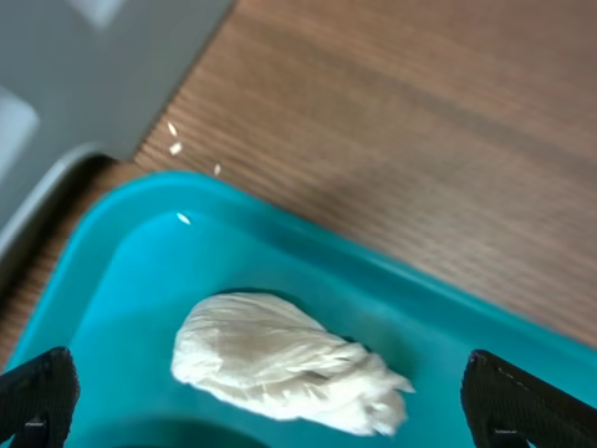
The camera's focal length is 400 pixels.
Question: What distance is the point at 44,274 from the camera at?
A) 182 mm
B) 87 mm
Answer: A)

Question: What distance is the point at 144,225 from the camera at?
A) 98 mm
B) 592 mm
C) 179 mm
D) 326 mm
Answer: C)

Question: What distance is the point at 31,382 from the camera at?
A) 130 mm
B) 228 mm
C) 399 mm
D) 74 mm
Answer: D)

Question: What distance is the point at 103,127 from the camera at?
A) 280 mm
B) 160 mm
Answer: B)

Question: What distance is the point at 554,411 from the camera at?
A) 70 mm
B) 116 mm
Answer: A)

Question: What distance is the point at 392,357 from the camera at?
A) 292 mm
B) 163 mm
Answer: B)

